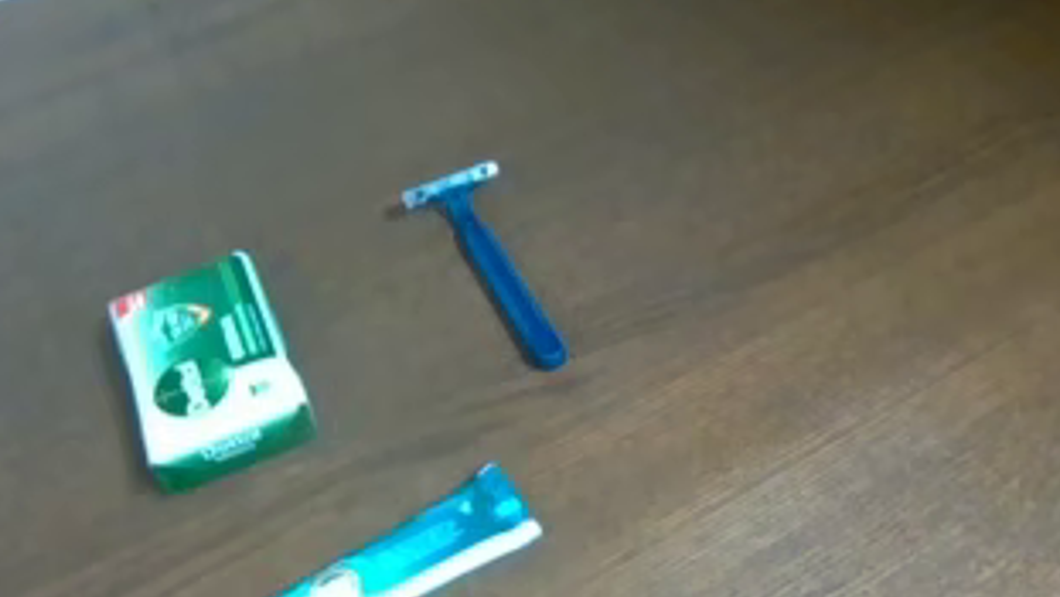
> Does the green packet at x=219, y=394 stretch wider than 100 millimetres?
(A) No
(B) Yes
(A) No
